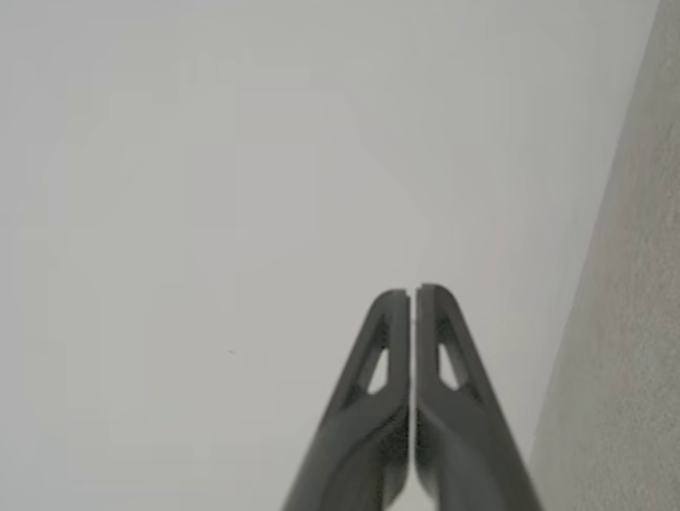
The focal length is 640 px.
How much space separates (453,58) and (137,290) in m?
0.380

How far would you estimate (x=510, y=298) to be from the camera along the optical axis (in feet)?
2.228

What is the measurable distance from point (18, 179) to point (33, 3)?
0.168 meters

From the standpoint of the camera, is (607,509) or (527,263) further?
(527,263)

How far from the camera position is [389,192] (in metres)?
0.624

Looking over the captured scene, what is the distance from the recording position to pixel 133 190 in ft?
2.009

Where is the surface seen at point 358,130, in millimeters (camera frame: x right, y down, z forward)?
(18, -117, 596)

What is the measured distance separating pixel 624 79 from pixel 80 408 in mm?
658

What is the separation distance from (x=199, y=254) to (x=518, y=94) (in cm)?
33.9

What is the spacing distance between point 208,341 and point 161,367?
63 millimetres

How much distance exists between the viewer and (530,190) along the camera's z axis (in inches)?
24.58

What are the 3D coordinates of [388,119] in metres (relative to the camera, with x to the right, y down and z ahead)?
(0.045, -0.126, 0.590)

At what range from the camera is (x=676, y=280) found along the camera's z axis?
29.6cm

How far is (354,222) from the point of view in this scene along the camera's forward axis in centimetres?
63.2

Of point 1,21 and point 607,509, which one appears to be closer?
point 607,509

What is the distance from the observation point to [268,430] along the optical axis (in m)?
0.738

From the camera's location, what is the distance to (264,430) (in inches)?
29.14

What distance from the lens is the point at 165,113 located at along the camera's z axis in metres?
0.581

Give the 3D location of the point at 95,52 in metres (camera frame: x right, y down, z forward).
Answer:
(-0.211, -0.176, 0.565)

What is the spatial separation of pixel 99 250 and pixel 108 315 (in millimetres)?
74

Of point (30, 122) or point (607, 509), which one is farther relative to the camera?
point (30, 122)
